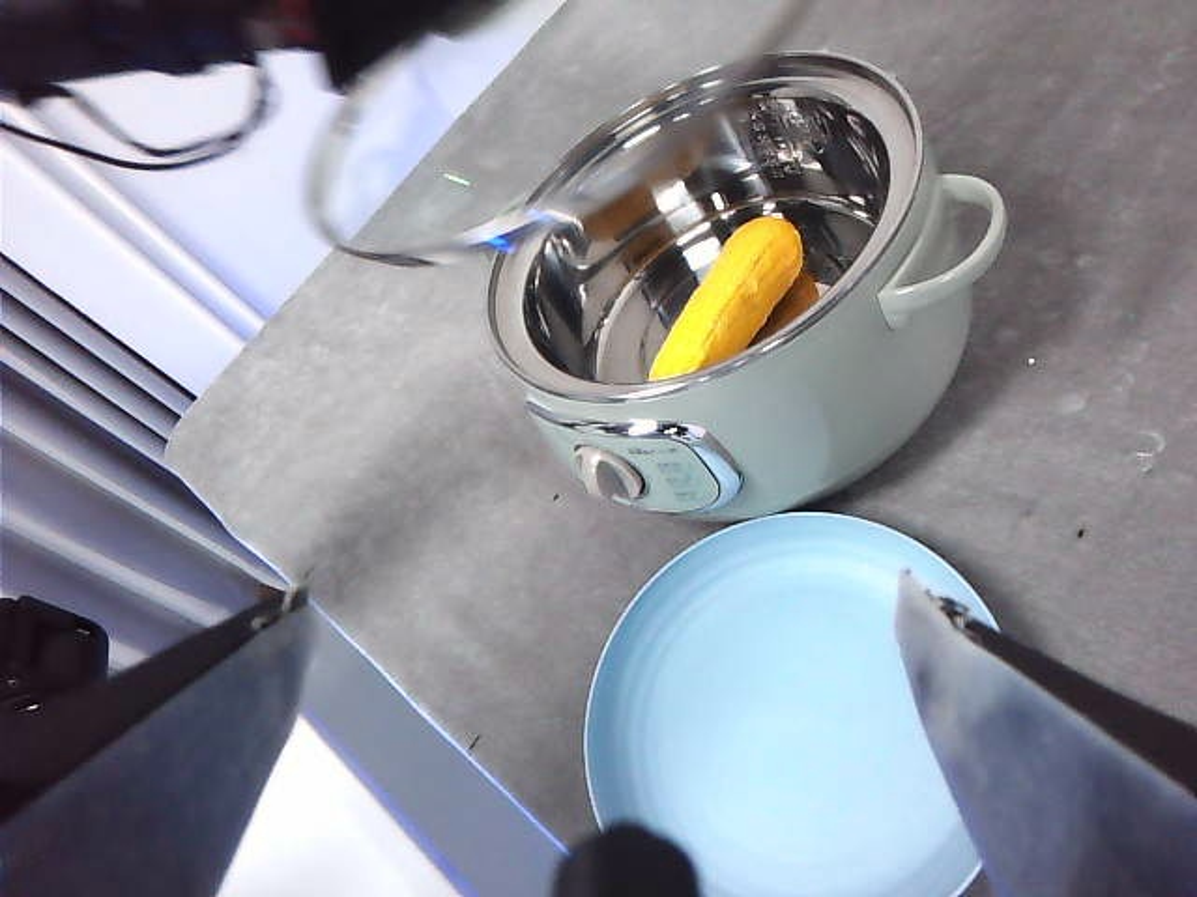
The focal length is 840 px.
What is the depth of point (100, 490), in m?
1.517
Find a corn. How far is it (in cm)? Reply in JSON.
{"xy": [758, 262], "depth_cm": 46.8}
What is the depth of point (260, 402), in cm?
80.5
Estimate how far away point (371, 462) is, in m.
0.675
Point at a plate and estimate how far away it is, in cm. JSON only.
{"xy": [754, 729], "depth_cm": 8.7}
